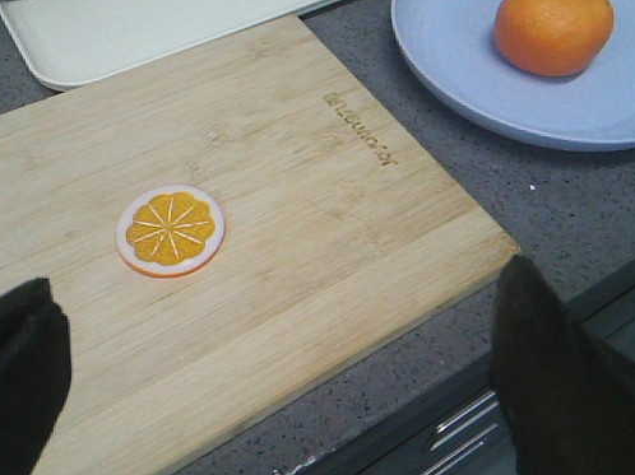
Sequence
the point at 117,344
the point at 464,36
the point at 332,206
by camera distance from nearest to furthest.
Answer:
1. the point at 117,344
2. the point at 332,206
3. the point at 464,36

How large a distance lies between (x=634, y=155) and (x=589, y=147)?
52 mm

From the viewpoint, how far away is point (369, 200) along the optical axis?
1.150 feet

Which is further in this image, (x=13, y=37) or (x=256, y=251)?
(x=13, y=37)

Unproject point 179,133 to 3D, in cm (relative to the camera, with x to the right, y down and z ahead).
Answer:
(-8.4, -6.3, 37.3)

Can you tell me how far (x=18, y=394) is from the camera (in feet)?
0.281

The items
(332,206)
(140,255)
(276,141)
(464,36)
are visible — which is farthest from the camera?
(464,36)

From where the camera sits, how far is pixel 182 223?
1.093ft

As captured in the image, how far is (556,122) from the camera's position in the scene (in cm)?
40.4

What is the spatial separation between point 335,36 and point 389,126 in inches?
4.42

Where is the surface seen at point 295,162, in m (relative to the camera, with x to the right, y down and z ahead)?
(-0.013, -0.044, 0.364)

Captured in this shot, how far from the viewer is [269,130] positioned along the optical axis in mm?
378

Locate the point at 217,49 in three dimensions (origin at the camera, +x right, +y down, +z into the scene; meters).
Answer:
(-0.068, -0.128, 0.417)

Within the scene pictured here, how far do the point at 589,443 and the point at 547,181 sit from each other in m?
0.326

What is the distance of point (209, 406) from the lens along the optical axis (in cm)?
28.5

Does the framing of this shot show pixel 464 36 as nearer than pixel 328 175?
No

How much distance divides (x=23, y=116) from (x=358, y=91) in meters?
0.208

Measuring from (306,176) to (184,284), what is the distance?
95mm

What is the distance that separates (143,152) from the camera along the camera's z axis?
1.193 feet

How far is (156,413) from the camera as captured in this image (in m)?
0.282

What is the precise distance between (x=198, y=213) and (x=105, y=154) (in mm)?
73

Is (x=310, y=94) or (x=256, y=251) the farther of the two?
(x=310, y=94)

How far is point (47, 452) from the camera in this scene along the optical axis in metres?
0.270
